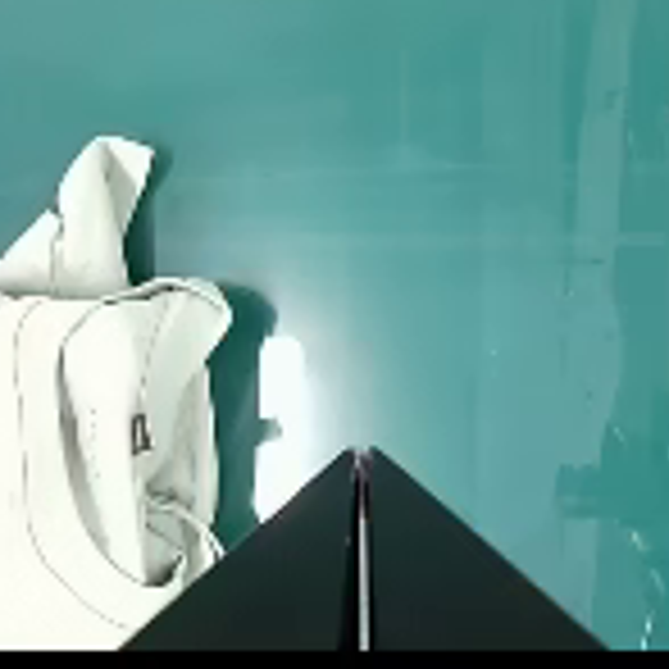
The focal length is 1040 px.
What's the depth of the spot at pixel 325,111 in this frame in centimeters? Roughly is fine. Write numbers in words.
Fifty-three centimetres
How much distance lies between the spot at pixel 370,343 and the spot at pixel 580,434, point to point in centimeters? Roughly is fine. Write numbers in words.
Eleven centimetres
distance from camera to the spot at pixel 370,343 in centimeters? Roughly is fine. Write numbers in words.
Fifty-one centimetres
